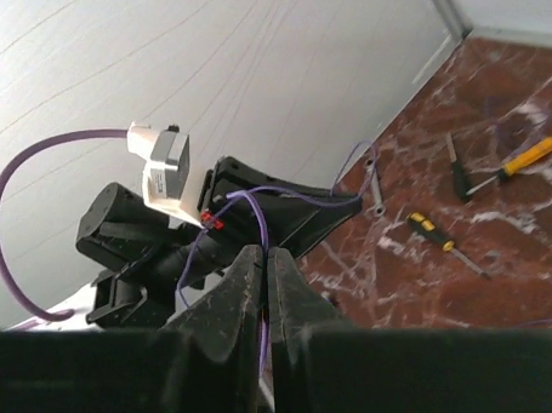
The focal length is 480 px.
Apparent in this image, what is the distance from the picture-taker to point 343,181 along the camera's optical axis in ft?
2.955

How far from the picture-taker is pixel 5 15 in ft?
2.072

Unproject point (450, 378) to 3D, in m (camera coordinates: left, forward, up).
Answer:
(-0.013, 0.037, -0.013)

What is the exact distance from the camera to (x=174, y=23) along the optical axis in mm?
725

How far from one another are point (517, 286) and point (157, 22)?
0.622 meters

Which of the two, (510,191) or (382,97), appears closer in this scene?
(510,191)

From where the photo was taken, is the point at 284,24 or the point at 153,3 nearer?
the point at 153,3

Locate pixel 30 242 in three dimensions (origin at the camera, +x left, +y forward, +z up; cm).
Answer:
(40.0, 76.8, -5.9)

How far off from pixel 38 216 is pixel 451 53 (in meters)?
0.794

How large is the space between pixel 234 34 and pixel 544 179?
0.510 m

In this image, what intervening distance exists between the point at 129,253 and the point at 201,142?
43.4cm

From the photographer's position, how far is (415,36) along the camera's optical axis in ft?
3.015

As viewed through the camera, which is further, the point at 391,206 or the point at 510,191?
the point at 391,206

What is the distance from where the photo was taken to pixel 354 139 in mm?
954

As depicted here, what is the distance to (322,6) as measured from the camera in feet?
2.671

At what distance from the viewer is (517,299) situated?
573 mm

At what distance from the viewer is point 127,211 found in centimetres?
41.1

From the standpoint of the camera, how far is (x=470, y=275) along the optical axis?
63.1cm

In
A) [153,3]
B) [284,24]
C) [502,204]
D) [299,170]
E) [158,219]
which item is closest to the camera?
[158,219]

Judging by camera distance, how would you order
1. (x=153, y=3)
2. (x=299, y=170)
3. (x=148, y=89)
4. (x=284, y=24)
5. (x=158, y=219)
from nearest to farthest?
(x=158, y=219) < (x=153, y=3) < (x=148, y=89) < (x=284, y=24) < (x=299, y=170)

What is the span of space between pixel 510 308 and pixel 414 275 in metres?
0.142

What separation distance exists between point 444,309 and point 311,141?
41.5 cm

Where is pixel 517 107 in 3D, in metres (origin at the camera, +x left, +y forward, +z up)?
(-0.372, 0.729, 0.153)
